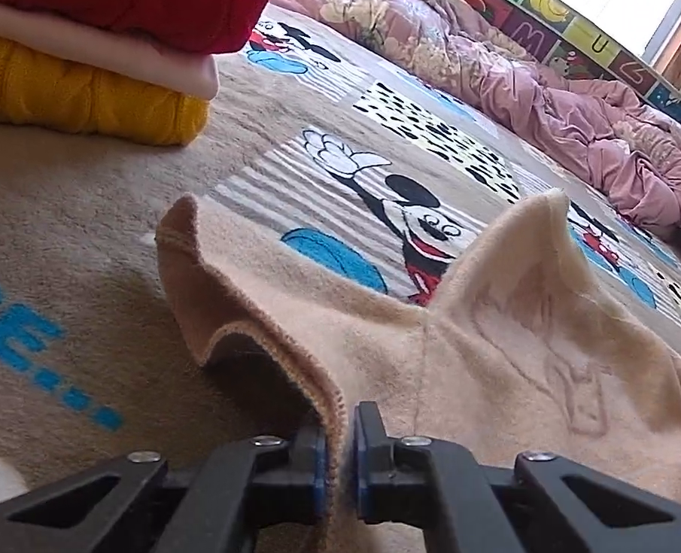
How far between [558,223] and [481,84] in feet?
3.383

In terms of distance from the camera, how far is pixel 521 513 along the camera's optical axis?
86 mm

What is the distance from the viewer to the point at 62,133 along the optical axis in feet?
0.986

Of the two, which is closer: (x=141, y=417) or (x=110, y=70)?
(x=141, y=417)

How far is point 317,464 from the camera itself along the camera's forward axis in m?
0.107

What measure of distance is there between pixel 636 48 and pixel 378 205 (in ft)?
5.336

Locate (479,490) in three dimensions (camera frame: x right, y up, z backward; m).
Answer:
(0.022, -0.034, -0.083)

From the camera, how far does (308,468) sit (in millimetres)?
103

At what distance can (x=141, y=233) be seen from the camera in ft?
0.859

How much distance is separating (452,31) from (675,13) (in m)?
0.883

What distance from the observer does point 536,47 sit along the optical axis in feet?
5.242

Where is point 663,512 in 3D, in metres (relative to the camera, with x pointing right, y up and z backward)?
(0.049, -0.035, -0.069)

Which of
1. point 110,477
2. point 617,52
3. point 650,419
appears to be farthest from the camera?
point 617,52

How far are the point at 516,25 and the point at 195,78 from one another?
1.553 meters

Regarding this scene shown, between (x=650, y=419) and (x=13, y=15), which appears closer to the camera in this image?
(x=13, y=15)

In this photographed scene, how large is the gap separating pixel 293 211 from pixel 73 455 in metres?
0.241

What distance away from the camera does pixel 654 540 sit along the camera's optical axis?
0.203 feet

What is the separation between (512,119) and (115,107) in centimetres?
121.4

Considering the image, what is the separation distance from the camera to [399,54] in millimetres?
1305

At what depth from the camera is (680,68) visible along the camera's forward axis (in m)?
1.544

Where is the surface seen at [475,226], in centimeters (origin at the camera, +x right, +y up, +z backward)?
(13.3, 5.0, -54.3)

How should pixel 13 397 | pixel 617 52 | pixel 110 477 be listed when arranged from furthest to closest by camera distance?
1. pixel 617 52
2. pixel 13 397
3. pixel 110 477

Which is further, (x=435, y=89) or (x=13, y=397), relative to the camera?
(x=435, y=89)
